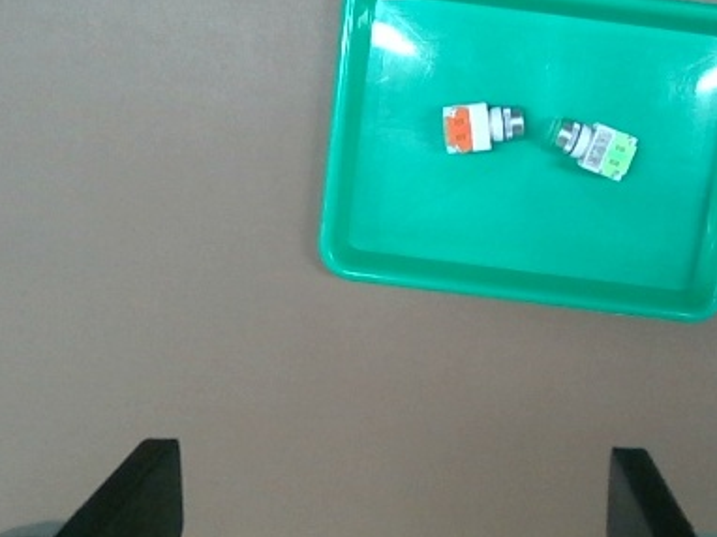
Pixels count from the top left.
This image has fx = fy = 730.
range to the point at (327, 201) = 60.2 centimetres.
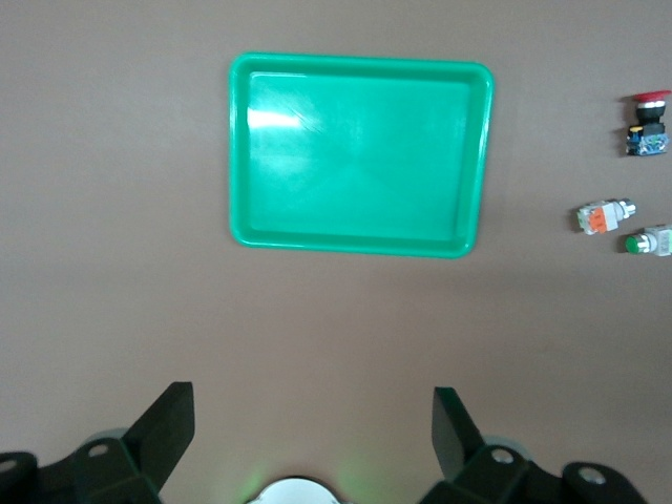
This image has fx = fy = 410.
range to the point at (561, 300) = 60.3 centimetres.
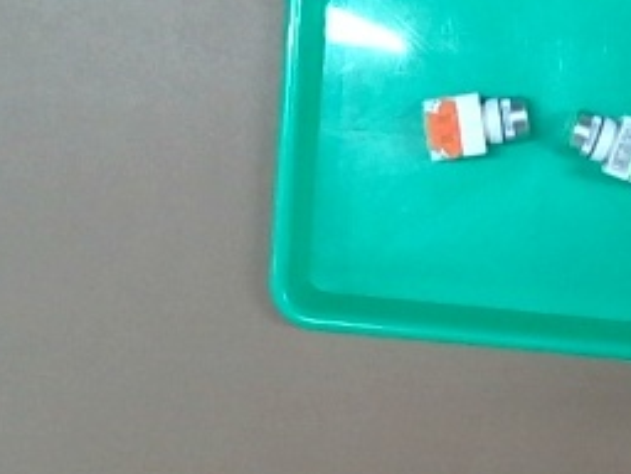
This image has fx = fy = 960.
range to the point at (52, 346) = 67.3 centimetres.
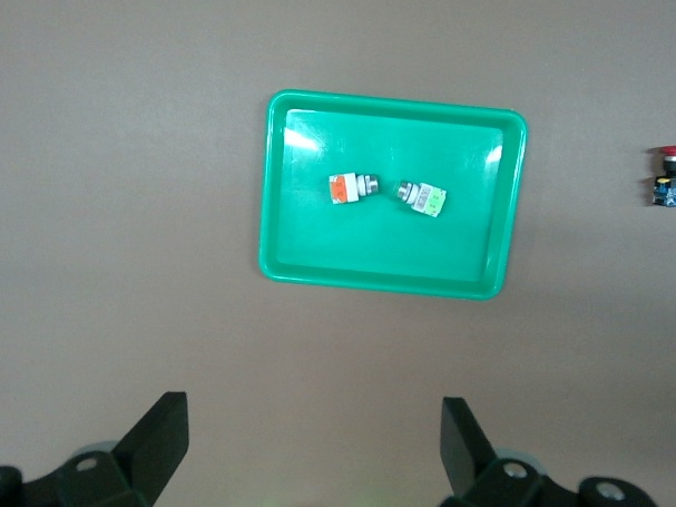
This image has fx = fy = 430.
range to the point at (662, 185) = 56.6 centimetres.
